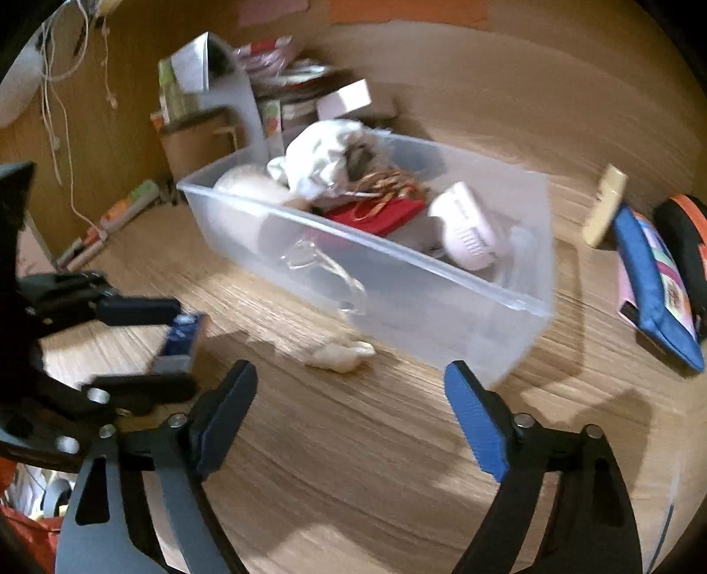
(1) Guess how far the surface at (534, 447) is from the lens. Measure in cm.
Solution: 5.4
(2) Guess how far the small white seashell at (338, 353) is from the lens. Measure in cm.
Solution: 13.9
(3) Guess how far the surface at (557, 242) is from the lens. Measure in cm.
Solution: 21.3
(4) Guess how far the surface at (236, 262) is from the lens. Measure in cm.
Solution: 20.3
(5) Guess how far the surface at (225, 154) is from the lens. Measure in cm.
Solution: 26.9
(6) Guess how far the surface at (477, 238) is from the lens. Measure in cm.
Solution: 14.2
